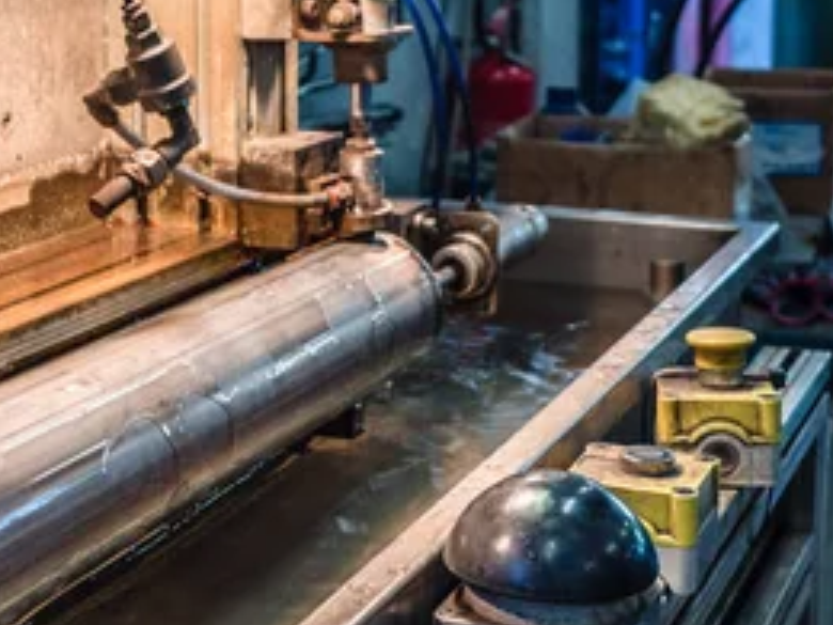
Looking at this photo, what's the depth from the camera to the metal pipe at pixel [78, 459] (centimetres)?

190.8cm

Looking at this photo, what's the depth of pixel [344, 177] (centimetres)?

256.8cm

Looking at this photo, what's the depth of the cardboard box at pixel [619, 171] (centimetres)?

341.9cm

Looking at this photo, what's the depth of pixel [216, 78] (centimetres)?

259.5cm

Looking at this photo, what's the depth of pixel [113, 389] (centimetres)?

198.3cm

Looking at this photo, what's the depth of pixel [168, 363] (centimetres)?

204.8cm

